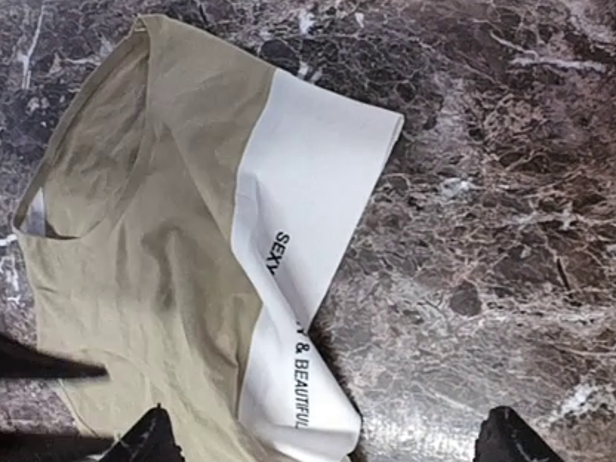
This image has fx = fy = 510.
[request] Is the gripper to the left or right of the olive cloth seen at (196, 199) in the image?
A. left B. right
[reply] B
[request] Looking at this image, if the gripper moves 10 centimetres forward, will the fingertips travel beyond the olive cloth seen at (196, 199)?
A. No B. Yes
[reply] A
